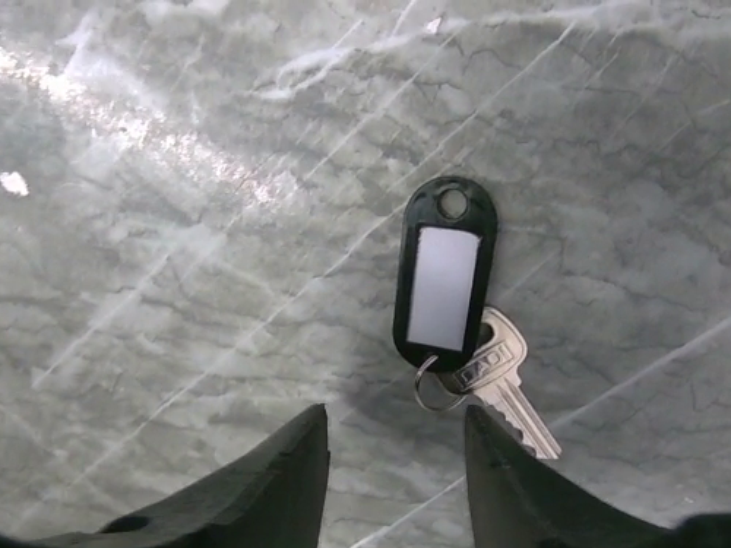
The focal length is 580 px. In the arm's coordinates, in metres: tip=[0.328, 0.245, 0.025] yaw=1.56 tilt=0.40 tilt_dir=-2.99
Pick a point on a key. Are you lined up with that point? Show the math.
Key: pixel (489, 376)
Going straight down, the gripper lands at: (398, 394)
Error right in the picture: about 0.025 m
Error up in the picture: about 0.006 m
Picture right, in the arm's axes = (cos(yaw), sin(yaw)) = (cos(1.56), sin(1.56)) = (0.011, 1.000)
Picture up, in the arm's axes = (-sin(yaw), cos(yaw)) = (-1.000, 0.011)
Move = error right * picture right + error up * picture up = 0.025 * (0.011, 1.000) + 0.006 * (-1.000, 0.011) = (-0.006, 0.025) m
Target = tip + move = (0.328, 0.245) + (-0.006, 0.025) = (0.322, 0.270) m
Distance to move = sqrt((-0.006)^2 + 0.025^2) = 0.026 m
Lined up (within 0.02 m)? 0.026 >= 0.02, so no
